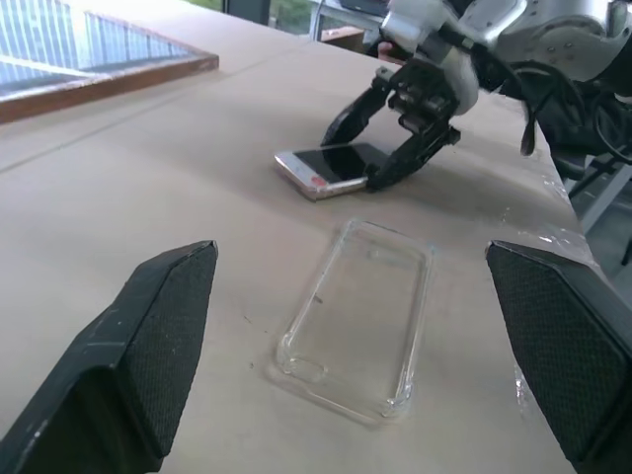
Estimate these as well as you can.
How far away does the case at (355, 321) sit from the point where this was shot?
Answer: 7 inches
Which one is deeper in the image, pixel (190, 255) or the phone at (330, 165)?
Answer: The phone at (330, 165)
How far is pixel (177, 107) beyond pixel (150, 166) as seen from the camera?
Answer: 3 inches
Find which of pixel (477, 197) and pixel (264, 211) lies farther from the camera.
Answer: Pixel (477, 197)
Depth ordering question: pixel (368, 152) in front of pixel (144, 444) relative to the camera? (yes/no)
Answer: No
